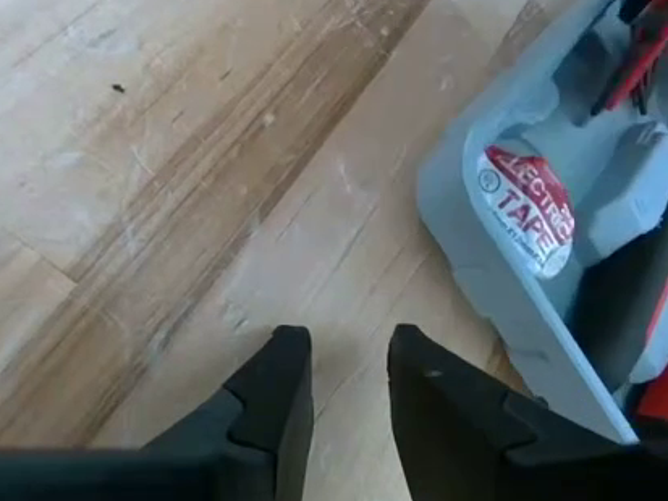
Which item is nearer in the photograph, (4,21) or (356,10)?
(4,21)

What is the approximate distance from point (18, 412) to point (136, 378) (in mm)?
18

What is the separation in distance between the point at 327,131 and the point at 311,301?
0.119ft

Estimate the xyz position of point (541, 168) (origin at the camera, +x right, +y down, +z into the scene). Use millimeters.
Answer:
(45, -18, 118)

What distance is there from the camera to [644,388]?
138 mm

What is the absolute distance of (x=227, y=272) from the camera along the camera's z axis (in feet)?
0.318

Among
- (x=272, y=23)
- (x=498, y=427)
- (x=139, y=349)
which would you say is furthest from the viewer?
(x=272, y=23)

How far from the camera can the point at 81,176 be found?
0.086 meters

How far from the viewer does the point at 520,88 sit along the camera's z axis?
11.2 cm

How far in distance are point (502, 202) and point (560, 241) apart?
0.055 ft

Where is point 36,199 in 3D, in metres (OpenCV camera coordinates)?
(-0.048, -0.008, 0.082)

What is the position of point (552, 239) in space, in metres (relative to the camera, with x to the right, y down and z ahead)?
(0.047, -0.002, 0.115)

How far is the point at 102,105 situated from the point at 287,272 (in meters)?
0.045

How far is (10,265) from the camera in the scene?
7.9 cm

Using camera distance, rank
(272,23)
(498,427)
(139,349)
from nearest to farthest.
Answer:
(498,427) < (139,349) < (272,23)

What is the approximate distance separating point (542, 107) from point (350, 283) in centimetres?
6.7

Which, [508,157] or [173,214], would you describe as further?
[508,157]

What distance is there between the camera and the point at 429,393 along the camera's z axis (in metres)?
0.078

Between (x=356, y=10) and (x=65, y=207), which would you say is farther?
(x=356, y=10)

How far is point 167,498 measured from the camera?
0.112 ft

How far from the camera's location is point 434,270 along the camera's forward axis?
4.68 inches

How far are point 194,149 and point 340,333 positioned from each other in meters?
0.047

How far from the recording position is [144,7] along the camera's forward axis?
0.312ft
